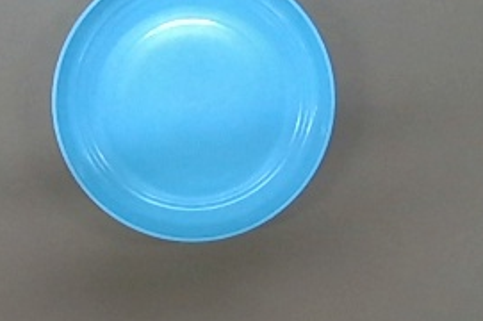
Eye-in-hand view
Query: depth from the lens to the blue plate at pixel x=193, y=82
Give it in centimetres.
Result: Close to 49.7 centimetres.
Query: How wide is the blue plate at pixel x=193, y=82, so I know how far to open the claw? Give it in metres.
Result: 0.197 metres or so.
